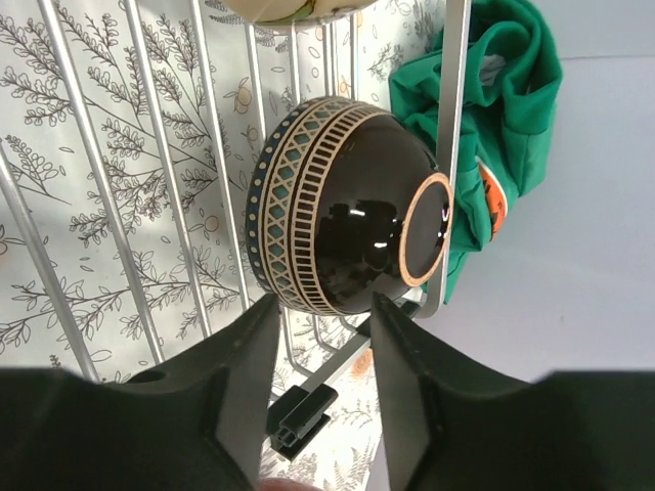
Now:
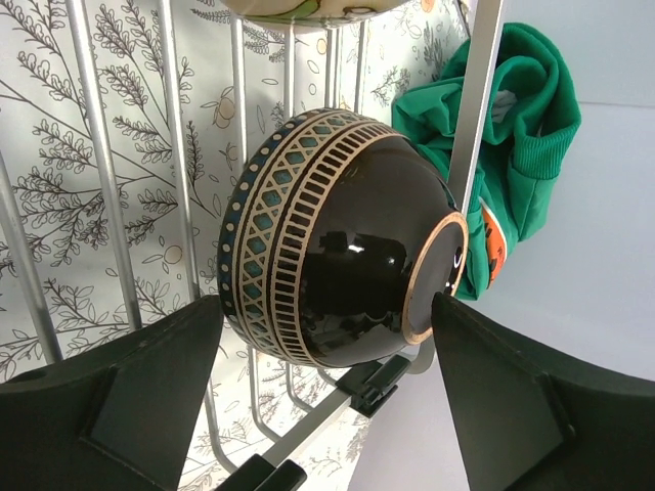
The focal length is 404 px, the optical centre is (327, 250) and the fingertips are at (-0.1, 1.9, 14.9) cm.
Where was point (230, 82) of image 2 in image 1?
[246, 73]
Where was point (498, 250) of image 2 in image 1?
[498, 204]
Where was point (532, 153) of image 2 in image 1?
[520, 111]
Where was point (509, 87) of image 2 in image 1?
[496, 51]
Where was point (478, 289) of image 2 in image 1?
[481, 242]
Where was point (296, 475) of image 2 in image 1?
[328, 394]
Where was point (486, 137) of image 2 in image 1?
[477, 101]
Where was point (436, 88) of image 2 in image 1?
[427, 60]
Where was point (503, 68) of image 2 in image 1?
[487, 34]
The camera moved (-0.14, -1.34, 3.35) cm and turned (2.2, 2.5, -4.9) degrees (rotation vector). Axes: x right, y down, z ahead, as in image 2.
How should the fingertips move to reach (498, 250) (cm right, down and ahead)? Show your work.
In image 1: (498, 204)
Lens distortion: small
Without the rotation = (498, 204) rotated by (-2.2, -2.5, 4.9) degrees = (480, 234)
Parallax in x = 480 − 498 = -18 px
Pixels from centre = 480 − 327 = 153 px
Depth = (focal length × move right − pixels from centre × move ahead) ÷ parallax = (404 × (-0.14) − 153 × 3.35) ÷ (-18) = (-56.56 − 512.55) ÷ (-18) = -569.11 ÷ (-18) = 31.6 cm
Right of the camera = (x − centre x) × depth ÷ focal length = (498 − 327) × 31.6 ÷ 404 = 13.4 cm
Down from the camera = (y − centre y) × depth ÷ focal length = (250 − 250) × 31.6 ÷ 404 = 0.0 cm
From the fingertips = (right, down, depth) − fingertips = (13.4, 0.0, 31.6) − (-0.1, 1.9, 14.9) = (13.5, -1.9, 16.7) cm
Between the fingers? no
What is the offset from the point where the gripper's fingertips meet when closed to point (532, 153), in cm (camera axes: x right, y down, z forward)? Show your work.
In image 1: (520, 111)
Lens distortion: small
Without the rotation = (520, 111) rotated by (-2.2, -2.5, 4.9) degrees = (507, 146)
Parallax in x = 507 − 532 = -25 px
Pixels from centre = 507 − 327 = 180 px
Depth = (focal length × move right − pixels from centre × move ahead) ÷ parallax = (404 × (-0.14) − 180 × 3.35) ÷ (-25) = (-56.56 − 603) ÷ (-25) = -659.56 ÷ (-25) = 26.4 cm
Right of the camera = (x − centre x) × depth ÷ focal length = (532 − 327) × 26.4 ÷ 404 = 13.4 cm
Down from the camera = (y − centre y) × depth ÷ focal length = (153 − 250) × 26.4 ÷ 404 = -6.3 cm
From the fingertips = (right, down, depth) − fingertips = (13.4, -6.3, 26.4) − (-0.1, 1.9, 14.9) = (13.5, -8.2, 11.5) cm
Between the fingers? no
